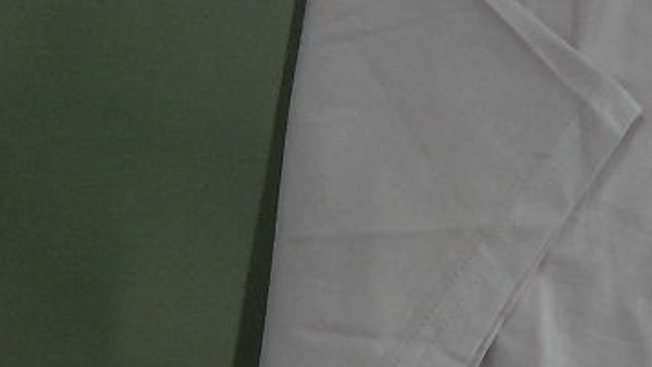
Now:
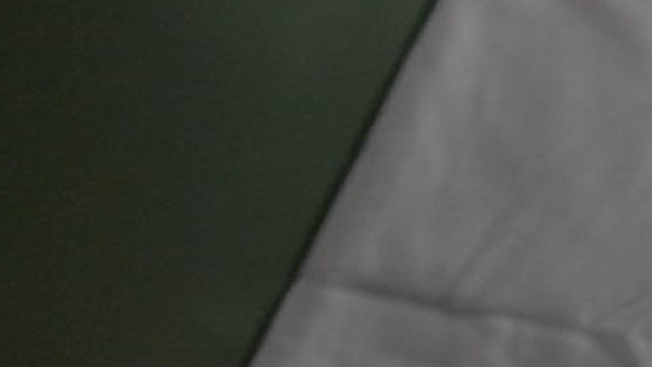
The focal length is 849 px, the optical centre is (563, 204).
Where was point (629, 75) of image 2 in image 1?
out of view
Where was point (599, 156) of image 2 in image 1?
out of view
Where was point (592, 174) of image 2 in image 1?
out of view
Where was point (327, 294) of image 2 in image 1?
out of view
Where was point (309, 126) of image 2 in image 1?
out of view
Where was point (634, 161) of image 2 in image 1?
out of view
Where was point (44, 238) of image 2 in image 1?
out of view
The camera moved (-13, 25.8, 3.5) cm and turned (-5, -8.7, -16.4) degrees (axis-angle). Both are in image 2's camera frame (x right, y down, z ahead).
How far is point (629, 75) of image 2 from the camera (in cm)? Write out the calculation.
In image 1: out of view, so can't triangulate
Depth: about 21.4 cm
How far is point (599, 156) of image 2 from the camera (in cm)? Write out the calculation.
In image 1: out of view, so can't triangulate
Depth: about 21.2 cm
